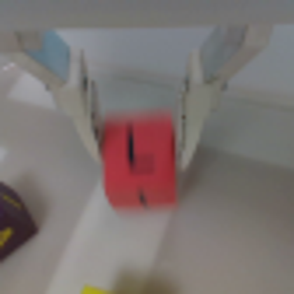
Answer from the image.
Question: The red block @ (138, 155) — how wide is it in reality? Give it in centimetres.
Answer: 3.5 cm wide.

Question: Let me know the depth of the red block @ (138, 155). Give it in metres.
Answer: Approximately 0.181 m.

